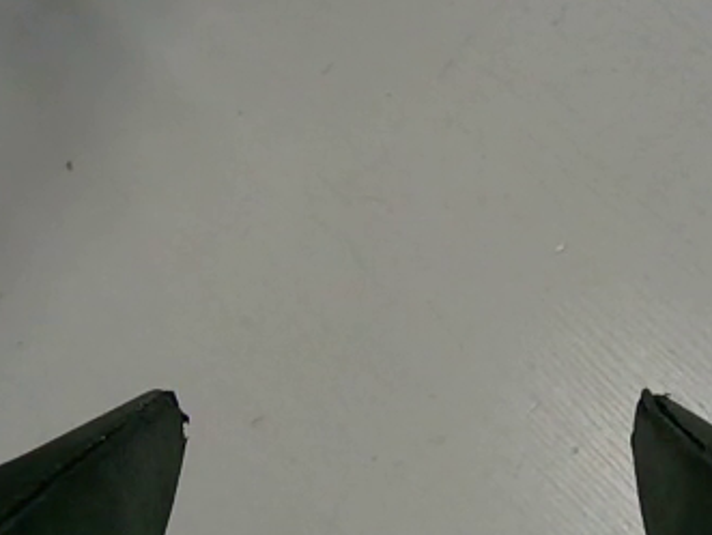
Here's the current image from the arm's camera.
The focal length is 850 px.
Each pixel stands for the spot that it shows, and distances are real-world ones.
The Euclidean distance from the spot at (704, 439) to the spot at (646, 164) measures 0.275 m.
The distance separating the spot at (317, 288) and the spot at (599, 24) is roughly 0.188 m.
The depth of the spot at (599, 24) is 0.409 m.
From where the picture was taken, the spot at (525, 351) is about 0.347 m away.
